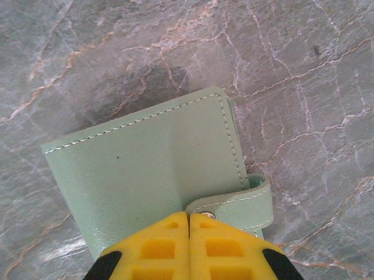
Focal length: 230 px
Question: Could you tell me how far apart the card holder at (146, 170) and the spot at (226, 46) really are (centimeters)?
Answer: 6.4 centimetres.

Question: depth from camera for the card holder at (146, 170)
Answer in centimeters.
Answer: 9.5 centimetres.

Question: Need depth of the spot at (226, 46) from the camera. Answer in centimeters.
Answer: 10.1 centimetres.

